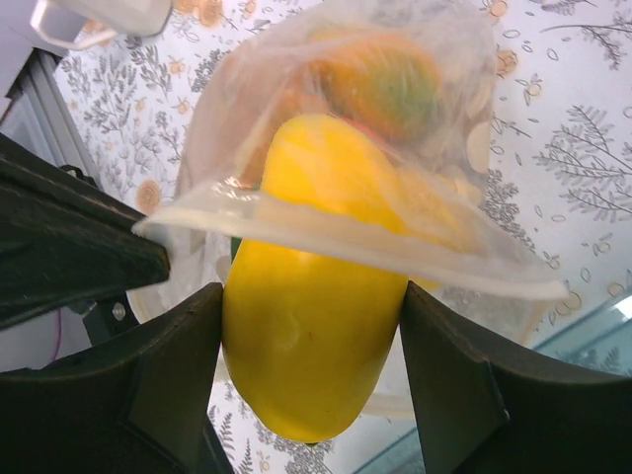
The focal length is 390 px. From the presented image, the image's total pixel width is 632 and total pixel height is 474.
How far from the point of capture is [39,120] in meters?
0.533

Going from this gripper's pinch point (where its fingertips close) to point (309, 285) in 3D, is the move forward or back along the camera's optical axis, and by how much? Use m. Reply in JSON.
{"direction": "back", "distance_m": 0.033}

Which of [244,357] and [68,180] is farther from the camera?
[244,357]

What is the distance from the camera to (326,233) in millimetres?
107

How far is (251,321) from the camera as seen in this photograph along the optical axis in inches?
4.87

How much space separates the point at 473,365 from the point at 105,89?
0.527m

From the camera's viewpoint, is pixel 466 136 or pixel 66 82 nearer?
pixel 466 136

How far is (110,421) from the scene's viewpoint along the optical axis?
0.064m

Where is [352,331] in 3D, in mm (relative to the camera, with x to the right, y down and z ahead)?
(11, 28, 121)

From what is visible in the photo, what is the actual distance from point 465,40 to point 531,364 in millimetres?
256

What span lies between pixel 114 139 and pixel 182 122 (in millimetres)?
112

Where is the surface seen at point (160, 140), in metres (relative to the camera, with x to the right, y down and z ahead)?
(-0.169, -0.109, 0.419)

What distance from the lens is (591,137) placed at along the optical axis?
0.239 meters

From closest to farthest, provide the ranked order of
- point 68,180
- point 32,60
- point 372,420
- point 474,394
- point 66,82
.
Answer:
point 474,394 → point 68,180 → point 372,420 → point 66,82 → point 32,60

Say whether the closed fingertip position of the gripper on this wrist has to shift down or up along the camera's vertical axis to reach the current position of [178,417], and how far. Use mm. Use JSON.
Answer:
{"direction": "down", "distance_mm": 24}

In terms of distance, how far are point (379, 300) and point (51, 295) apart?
95 millimetres

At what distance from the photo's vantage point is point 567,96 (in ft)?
0.805

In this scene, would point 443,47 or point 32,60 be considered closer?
point 443,47

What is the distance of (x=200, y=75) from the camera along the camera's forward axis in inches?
15.43

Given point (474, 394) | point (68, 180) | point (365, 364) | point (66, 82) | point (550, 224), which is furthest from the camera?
point (66, 82)

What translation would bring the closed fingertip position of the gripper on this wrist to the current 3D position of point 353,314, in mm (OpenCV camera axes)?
(13, 3, -30)

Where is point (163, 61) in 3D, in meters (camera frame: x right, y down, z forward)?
(-0.167, -0.196, 0.419)

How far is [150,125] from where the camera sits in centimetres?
42.7

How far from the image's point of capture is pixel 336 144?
127 millimetres

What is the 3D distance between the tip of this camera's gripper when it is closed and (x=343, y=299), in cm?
3.3

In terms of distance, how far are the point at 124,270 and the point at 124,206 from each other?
1.9cm

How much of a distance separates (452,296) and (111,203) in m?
0.228
